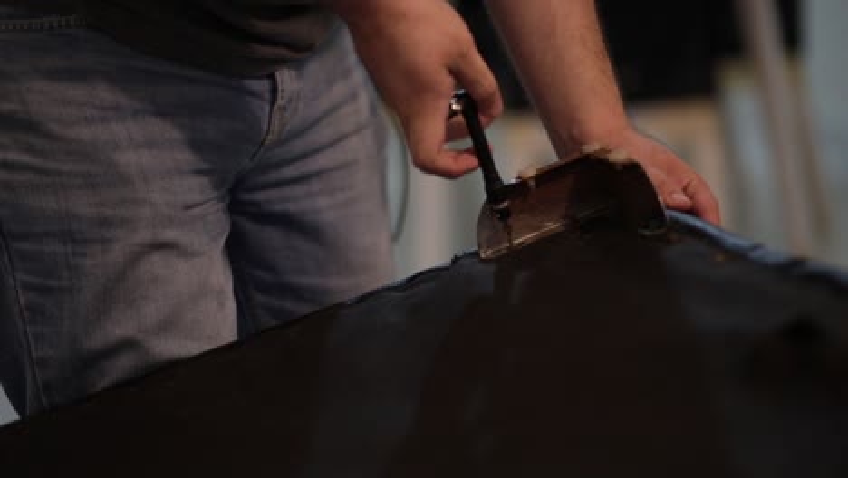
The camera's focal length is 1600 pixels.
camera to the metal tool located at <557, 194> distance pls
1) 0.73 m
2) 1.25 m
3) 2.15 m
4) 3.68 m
2
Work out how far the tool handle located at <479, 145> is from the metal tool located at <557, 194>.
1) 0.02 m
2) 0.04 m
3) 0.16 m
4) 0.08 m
4
